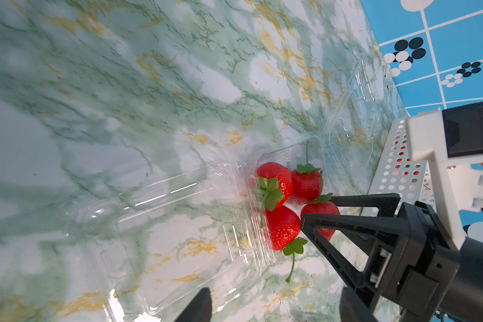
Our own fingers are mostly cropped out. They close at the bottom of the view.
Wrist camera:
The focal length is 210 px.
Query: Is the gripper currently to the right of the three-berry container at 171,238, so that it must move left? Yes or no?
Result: Yes
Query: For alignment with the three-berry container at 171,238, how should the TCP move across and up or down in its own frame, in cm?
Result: left 7.4, down 2.1
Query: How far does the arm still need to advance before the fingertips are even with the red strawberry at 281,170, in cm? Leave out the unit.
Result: 11.4
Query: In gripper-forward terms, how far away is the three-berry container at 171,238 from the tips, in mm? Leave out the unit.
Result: 61
